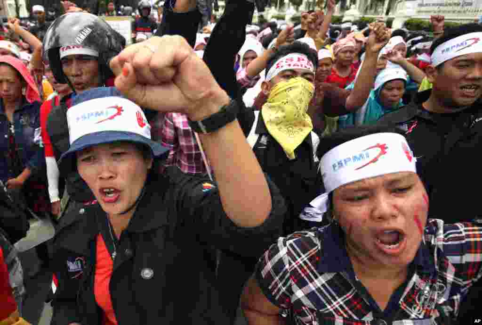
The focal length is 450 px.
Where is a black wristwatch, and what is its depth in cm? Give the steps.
Location: (216, 119)
Opposite edges: (193, 130), (238, 107)
Span in the image = √((238 − 193)² + (130 − 107)²) = 51 px
Actual span ≈ 7.4 cm
Distance = focal length × actual span ÷ span in the image = 450 × 7.4 ÷ 51 = 65.3 cm
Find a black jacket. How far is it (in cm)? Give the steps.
Location: (158, 252)
Opposite edges: (56, 292), (284, 211)
Span in the image = √((284 − 56)² + (292 − 211)²) = 242 px
Actual span ≈ 43.9 cm
Distance = focal length × actual span ÷ span in the image = 450 × 43.9 ÷ 242 = 81.6 cm
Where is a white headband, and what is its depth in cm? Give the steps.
Location: (363, 162)
Opposite edges: (309, 203), (407, 143)
Span in the image = √((407 − 309)² + (203 − 143)²) = 115 px
Actual span ≈ 20.8 cm
Distance = focal length × actual span ÷ span in the image = 450 × 20.8 ÷ 115 = 81.4 cm
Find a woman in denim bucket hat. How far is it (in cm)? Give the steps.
Location: (154, 204)
Opposite edges: (137, 322), (181, 38)
Span in the image = √((181 − 137)² + (322 − 38)²) = 287 px
Actual span ≈ 52.1 cm
Distance = focal length × actual span ÷ span in the image = 450 × 52.1 ÷ 287 = 81.7 cm
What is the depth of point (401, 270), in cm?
83.8
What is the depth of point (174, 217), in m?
0.822
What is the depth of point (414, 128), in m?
1.272
